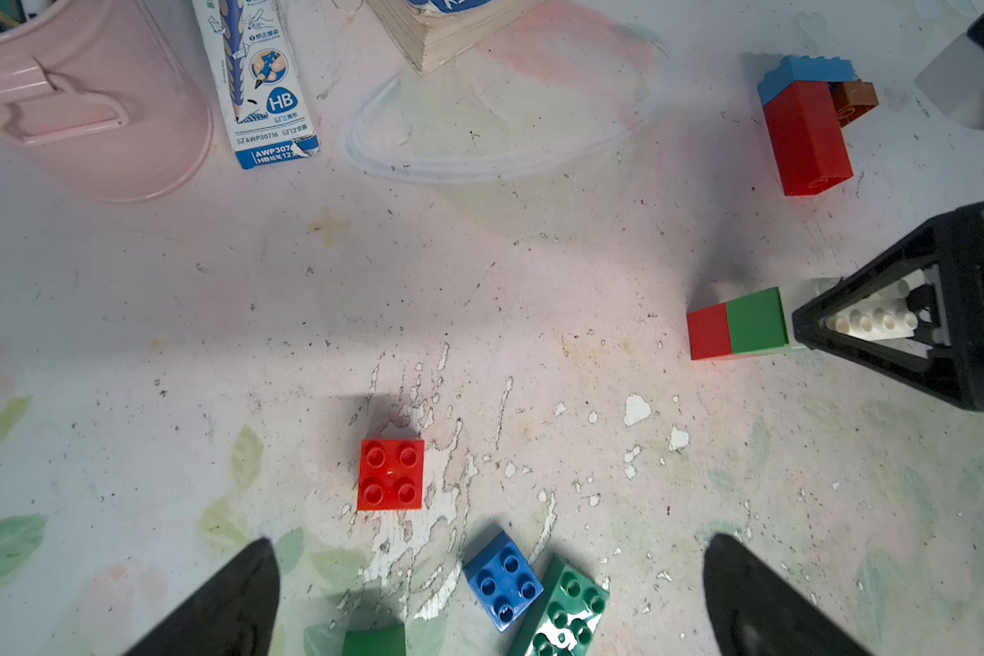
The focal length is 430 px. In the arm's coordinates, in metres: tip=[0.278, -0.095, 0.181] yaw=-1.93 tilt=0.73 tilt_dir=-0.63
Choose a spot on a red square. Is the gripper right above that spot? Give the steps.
Red square: at (390, 475)
Spot straight below the gripper: (423, 456)
Gap right in the picture ≈ -0.020 m
Gap up in the picture ≈ -0.004 m
Picture right, in the arm's axes = (cos(yaw), sin(yaw)) = (cos(-1.93), sin(-1.93)) = (-0.352, -0.936)
Picture up, in the arm's axes = (-sin(yaw), cos(yaw)) = (0.936, -0.352)
Move = gap right × picture right + gap up × picture up = -0.020 × (-0.352, -0.936) + (-0.004) × (0.936, -0.352) = (0.003, 0.020) m
Goal = tip + move = (0.278, -0.095) + (0.003, 0.020) = (0.281, -0.075) m
Length of the move = √(0.003² + 0.020²) = 0.02022 m
Lined up (within 0.02 m)? 0.02022 ≥ 0.02, so no
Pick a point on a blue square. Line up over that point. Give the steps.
Blue square: at (504, 581)
Spot straight below the gripper: (423, 456)
Gap right in the picture ≈ 0.045 m
Gap up in the picture ≈ -0.061 m
Picture right, in the arm's axes = (cos(yaw), sin(yaw)) = (cos(-1.93), sin(-1.93)) = (-0.352, -0.936)
Picture up, in the arm's axes = (-sin(yaw), cos(yaw)) = (0.936, -0.352)
Move = gap right × picture right + gap up × picture up = 0.045 × (-0.352, -0.936) + (-0.061) × (0.936, -0.352) = (-0.073, -0.021) m
Goal = tip + move = (0.278, -0.095) + (-0.073, -0.021) = (0.205, -0.116) m
Length of the move = √((-0.073)² + (-0.021)²) = 0.076 m
Lined up before moving (within 0.02 m)? 0.076 ≥ 0.02, so no
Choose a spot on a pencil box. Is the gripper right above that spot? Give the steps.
Pencil box: at (242, 29)
Spot straight below the gripper: (423, 456)
Gap right in the picture ≈ -0.122 m
Gap up in the picture ≈ 0.243 m
Picture right, in the arm's axes = (cos(yaw), sin(yaw)) = (cos(-1.93), sin(-1.93)) = (-0.352, -0.936)
Picture up, in the arm's axes = (-sin(yaw), cos(yaw)) = (0.936, -0.352)
Move = gap right × picture right + gap up × picture up = -0.122 × (-0.352, -0.936) + 0.243 × (0.936, -0.352) = (0.270, 0.029) m
Goal = tip + move = (0.278, -0.095) + (0.270, 0.029) = (0.548, -0.066) m
Length of the move = √(0.270² + 0.029²) = 0.272 m
Lined up (within 0.02 m)? 0.272 ≥ 0.02, so no
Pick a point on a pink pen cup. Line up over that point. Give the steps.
Pink pen cup: at (52, 83)
Spot straight below the gripper: (423, 456)
Gap right in the picture ≈ -0.153 m
Gap up in the picture ≈ 0.140 m
Picture right, in the arm's axes = (cos(yaw), sin(yaw)) = (cos(-1.93), sin(-1.93)) = (-0.352, -0.936)
Picture up, in the arm's axes = (-sin(yaw), cos(yaw)) = (0.936, -0.352)
Move = gap right × picture right + gap up × picture up = -0.153 × (-0.352, -0.936) + 0.140 × (0.936, -0.352) = (0.185, 0.094) m
Goal = tip + move = (0.278, -0.095) + (0.185, 0.094) = (0.463, -0.001) m
Length of the move = √(0.185² + 0.094²) = 0.208 m
Lined up before moving (within 0.02 m)? 0.208 ≥ 0.02, so no
